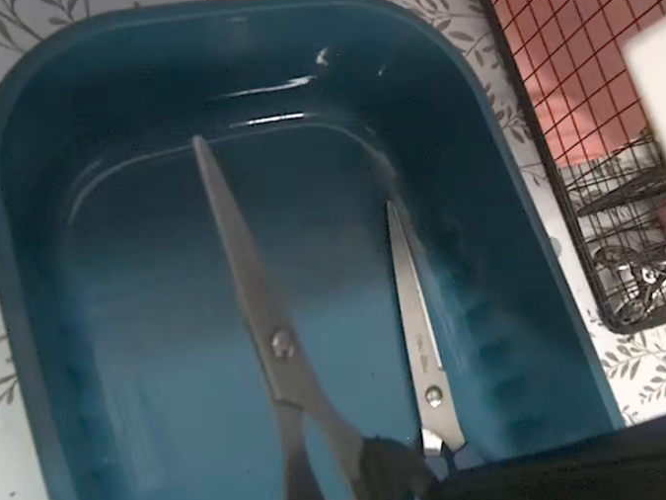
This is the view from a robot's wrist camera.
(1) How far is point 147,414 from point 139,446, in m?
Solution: about 0.009 metres
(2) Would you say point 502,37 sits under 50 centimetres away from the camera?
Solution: yes
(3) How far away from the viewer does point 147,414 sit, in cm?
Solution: about 24.0 centimetres
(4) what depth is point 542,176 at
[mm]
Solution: about 319 millimetres
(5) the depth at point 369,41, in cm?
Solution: about 25.3 centimetres
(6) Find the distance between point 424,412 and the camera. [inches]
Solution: about 10.3 inches
